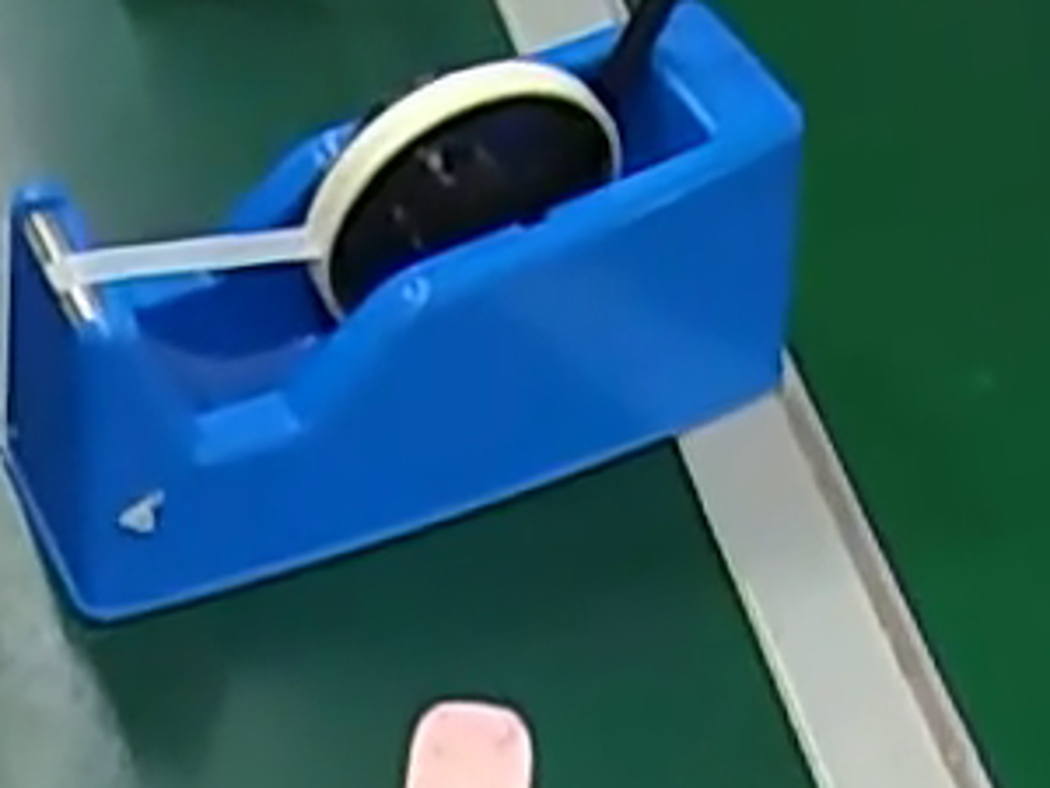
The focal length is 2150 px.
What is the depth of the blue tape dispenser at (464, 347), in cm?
54.5
